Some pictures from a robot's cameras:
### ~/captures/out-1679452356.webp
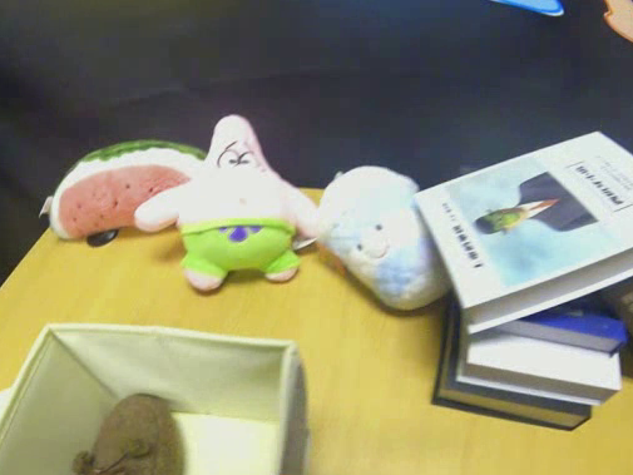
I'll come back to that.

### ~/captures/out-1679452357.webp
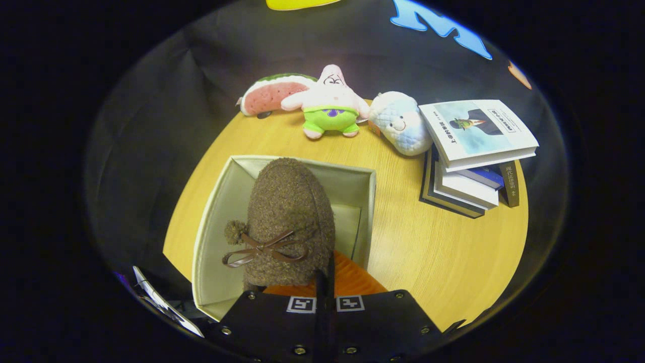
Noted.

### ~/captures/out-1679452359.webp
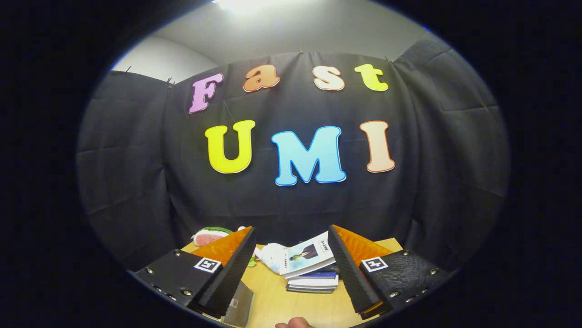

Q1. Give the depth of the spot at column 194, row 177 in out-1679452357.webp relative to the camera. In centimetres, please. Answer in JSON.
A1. {"result_cm": 42.0}

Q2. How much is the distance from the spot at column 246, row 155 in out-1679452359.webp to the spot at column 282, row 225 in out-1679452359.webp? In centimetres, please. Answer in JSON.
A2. {"result_cm": 49.6}

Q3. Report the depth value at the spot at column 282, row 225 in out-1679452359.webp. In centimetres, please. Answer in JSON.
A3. {"result_cm": 78.3}

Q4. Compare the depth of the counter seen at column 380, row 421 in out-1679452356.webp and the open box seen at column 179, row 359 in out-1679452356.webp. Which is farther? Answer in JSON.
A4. {"result": "counter"}

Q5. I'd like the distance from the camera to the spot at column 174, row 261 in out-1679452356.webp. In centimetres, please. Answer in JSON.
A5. {"result_cm": 55.2}

